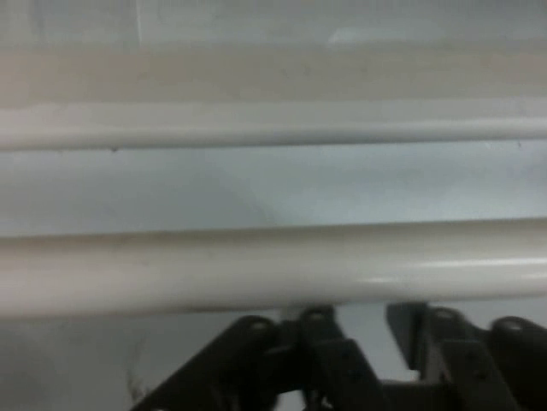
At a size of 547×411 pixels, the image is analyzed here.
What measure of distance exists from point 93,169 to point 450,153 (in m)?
0.18

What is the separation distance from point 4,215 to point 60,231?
28mm

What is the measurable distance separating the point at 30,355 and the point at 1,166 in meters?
0.09

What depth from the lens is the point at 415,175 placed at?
274mm

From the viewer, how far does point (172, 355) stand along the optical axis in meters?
0.26

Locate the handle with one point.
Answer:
(273,265)

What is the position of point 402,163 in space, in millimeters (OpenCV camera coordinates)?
(67, -22, 273)

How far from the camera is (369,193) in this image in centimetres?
27.2

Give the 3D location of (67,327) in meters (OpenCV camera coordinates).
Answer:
(-0.101, 0.060, 0.255)

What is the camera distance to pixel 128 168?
0.850ft

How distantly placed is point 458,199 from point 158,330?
0.558ft

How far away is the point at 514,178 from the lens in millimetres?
280

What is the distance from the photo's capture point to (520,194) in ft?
0.92

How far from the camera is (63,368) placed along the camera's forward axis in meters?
0.26

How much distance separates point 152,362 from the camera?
259mm
